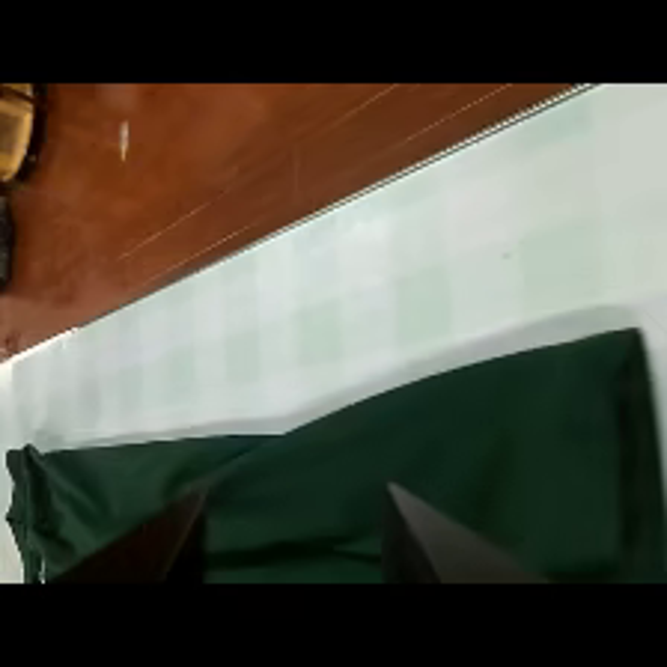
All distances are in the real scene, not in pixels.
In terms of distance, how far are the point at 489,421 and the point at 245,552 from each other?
0.188 metres

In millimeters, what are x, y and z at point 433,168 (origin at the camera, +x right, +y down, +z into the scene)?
(77, -108, 365)

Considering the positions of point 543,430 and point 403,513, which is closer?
point 403,513

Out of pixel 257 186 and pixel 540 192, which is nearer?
pixel 540 192

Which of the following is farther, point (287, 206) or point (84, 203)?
point (84, 203)

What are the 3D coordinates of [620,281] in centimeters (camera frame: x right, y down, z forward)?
(14.0, -3.8, 28.9)

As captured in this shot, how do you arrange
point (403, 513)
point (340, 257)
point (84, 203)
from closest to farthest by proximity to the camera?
1. point (403, 513)
2. point (340, 257)
3. point (84, 203)

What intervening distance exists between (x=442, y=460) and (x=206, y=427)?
0.211 metres

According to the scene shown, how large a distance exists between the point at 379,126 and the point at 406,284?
0.097 meters

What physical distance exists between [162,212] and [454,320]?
304 millimetres

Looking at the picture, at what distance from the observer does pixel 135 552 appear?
0.143 meters

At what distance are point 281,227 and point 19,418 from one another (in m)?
0.448

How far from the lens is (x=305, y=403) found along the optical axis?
0.428 meters

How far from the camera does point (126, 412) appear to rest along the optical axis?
0.588 metres

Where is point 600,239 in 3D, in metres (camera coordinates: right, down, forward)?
(0.135, -0.057, 0.297)

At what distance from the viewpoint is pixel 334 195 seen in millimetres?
418

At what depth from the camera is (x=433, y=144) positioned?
1.201ft

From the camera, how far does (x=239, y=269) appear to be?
48.3cm

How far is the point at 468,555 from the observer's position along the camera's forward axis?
0.471 feet

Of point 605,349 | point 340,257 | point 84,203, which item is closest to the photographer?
point 605,349

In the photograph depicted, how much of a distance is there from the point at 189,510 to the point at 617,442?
0.198 metres

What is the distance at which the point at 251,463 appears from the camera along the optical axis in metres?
0.437

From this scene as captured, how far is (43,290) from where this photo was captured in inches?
28.77
